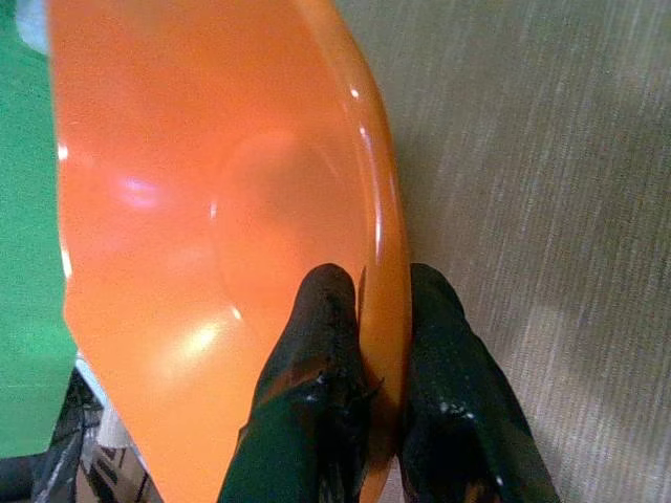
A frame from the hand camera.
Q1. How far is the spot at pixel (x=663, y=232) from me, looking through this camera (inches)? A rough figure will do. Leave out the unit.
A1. 4

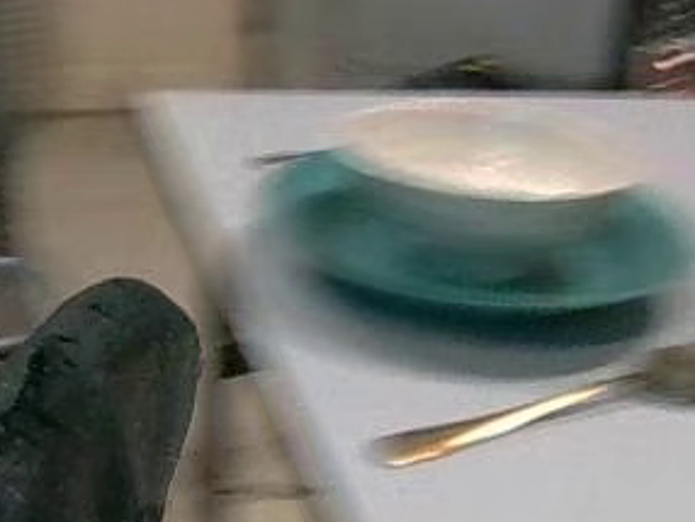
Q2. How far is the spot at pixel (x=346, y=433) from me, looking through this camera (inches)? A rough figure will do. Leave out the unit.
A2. 16

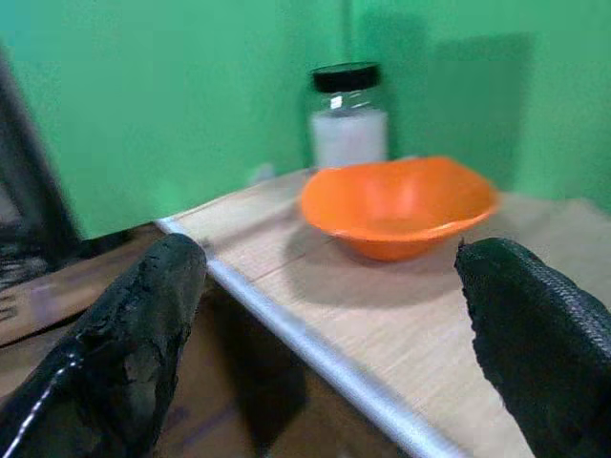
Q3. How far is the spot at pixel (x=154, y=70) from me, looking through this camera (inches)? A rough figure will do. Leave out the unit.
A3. 19

